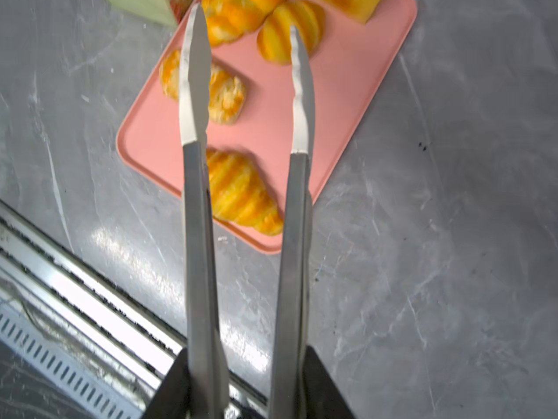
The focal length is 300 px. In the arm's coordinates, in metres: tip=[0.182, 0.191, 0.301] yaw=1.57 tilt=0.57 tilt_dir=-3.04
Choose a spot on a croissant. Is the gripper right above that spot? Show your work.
Croissant: pixel (244, 204)
Spot straight below the gripper: (241, 361)
Gap right in the picture ≈ -0.013 m
Gap up in the picture ≈ 0.064 m
Picture right, in the arm's axes = (cos(yaw), sin(yaw)) = (cos(1.57), sin(1.57)) = (0.001, 1.000)
Picture up, in the arm's axes = (-sin(yaw), cos(yaw)) = (-1.000, 0.001)
Move = gap right × picture right + gap up × picture up = -0.013 × (0.001, 1.000) + 0.064 × (-1.000, 0.001) = (-0.064, -0.013) m
New position = tip + move = (0.182, 0.191) + (-0.064, -0.013) = (0.118, 0.178) m
Distance to move = √((-0.064)² + (-0.013)²) = 0.065 m
Lined up (within 0.02 m)? 0.065 ≥ 0.02, so no
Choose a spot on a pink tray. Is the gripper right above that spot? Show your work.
Pink tray: pixel (352, 59)
Spot straight below the gripper: (241, 361)
Gap right in the picture ≈ 0.131 m
Gap up in the picture ≈ 0.248 m
Picture right, in the arm's axes = (cos(yaw), sin(yaw)) = (cos(1.57), sin(1.57)) = (0.001, 1.000)
Picture up, in the arm's axes = (-sin(yaw), cos(yaw)) = (-1.000, 0.001)
Move = gap right × picture right + gap up × picture up = 0.131 × (0.001, 1.000) + 0.248 × (-1.000, 0.001) = (-0.248, 0.131) m
New position = tip + move = (0.182, 0.191) + (-0.248, 0.131) = (-0.066, 0.322) m
Distance to move = √((-0.248)² + 0.131²) = 0.280 m
Lined up (within 0.02 m)? 0.280 ≥ 0.02, so no
